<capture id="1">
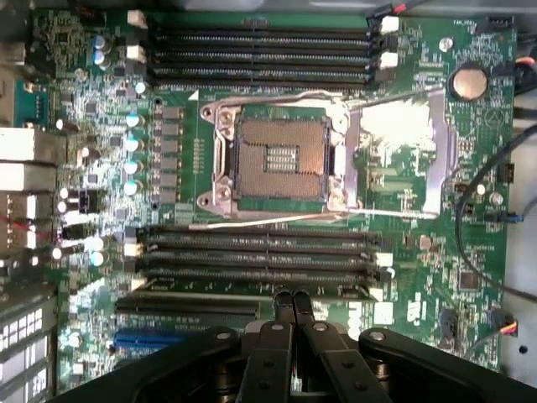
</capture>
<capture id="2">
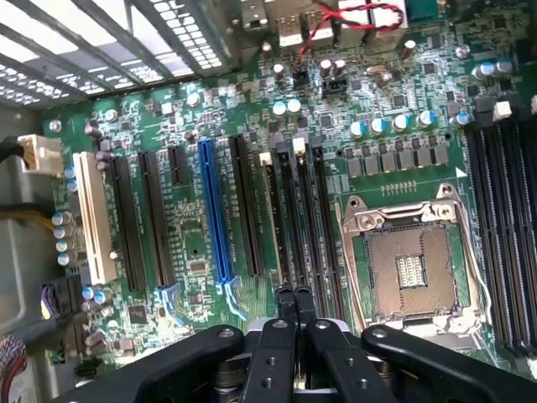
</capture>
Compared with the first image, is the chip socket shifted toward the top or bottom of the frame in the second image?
bottom
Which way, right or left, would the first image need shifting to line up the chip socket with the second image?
right
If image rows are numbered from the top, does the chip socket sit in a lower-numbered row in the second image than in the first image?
no
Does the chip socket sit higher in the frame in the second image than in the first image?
no
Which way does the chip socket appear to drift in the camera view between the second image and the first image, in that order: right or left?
left
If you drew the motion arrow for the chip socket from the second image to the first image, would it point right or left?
left
